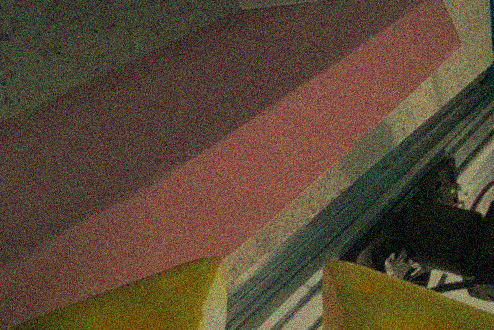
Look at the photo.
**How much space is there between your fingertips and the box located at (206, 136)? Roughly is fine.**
2 in.

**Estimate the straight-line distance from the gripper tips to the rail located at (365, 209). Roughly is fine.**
14 in.

